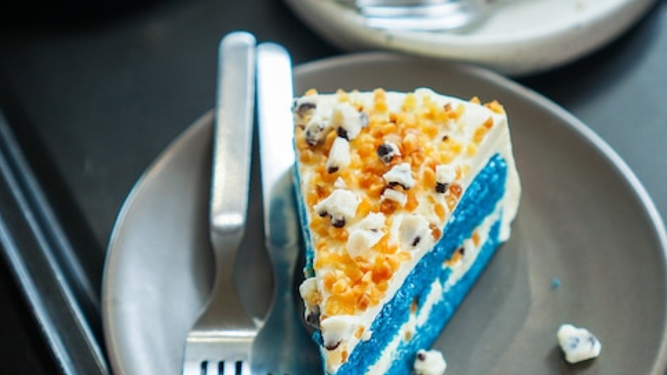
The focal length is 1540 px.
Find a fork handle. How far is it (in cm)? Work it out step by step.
Position in the image: (232, 134)
Opposite edges: (226, 233), (237, 32)
Size in pixels = √((237 − 226)² + (233 − 32)²) = 201 px
Actual size ≈ 7.6 cm
Distance from the camera = focal length × actual size / size in pixels = 1540 × 7.6 / 201 = 58.2 cm
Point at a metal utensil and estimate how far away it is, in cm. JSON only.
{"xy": [283, 319], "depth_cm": 54.7}
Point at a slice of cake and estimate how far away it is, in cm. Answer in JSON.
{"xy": [393, 229], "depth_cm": 52.3}
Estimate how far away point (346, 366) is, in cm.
51.6
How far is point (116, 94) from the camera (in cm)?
63.1
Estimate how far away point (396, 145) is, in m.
0.534
